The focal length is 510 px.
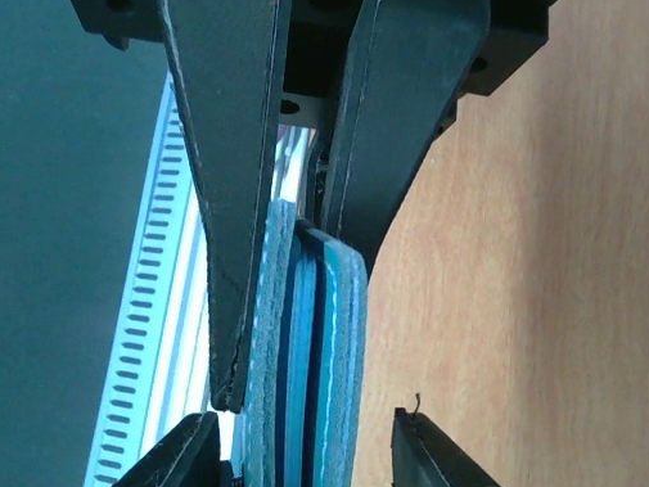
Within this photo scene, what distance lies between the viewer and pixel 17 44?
47.4cm

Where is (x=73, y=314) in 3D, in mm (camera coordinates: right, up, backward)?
(-203, -57, -397)

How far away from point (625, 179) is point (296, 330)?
0.359m

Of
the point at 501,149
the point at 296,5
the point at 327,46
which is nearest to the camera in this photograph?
the point at 296,5

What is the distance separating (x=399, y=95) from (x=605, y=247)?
1.041 ft

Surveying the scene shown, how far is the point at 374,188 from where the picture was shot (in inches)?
3.36

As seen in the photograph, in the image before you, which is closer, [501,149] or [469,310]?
[469,310]

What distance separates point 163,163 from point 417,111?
366 mm

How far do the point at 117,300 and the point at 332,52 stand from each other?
0.335m

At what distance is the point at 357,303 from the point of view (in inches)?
2.43

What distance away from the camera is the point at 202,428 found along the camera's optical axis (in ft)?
0.268

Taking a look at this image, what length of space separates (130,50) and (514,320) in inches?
15.38

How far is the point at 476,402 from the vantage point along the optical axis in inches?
13.18

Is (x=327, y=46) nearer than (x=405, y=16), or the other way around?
(x=405, y=16)

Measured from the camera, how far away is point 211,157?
8.0 cm

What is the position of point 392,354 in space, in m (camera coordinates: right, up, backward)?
(0.047, -0.077, -0.352)

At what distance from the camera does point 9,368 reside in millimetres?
395

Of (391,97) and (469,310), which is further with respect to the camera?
(469,310)

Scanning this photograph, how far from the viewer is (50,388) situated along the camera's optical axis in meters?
0.385

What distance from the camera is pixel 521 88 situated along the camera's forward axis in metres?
0.382

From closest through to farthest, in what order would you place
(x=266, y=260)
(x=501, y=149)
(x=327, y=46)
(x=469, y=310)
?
(x=266, y=260), (x=327, y=46), (x=469, y=310), (x=501, y=149)

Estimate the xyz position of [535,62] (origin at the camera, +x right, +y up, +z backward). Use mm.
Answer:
(157, 135, -385)

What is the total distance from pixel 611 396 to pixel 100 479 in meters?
0.358
